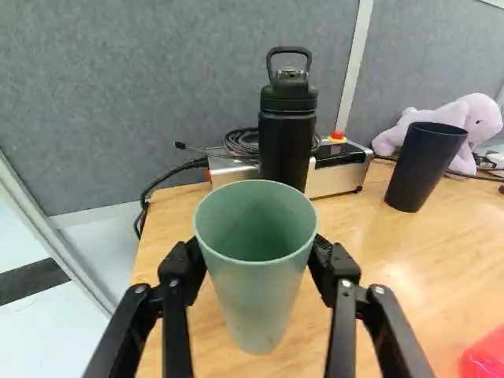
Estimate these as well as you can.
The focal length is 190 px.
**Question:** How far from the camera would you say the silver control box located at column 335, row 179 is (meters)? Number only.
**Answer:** 0.41

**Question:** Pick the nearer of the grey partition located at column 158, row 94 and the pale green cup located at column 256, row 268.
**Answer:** pale green cup

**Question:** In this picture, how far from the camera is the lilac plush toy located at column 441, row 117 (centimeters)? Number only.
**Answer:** 47

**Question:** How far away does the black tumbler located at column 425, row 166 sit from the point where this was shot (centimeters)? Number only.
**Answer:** 34

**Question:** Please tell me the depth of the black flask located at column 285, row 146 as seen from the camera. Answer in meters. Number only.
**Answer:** 0.23

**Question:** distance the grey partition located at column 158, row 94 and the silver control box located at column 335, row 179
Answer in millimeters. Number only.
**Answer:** 434

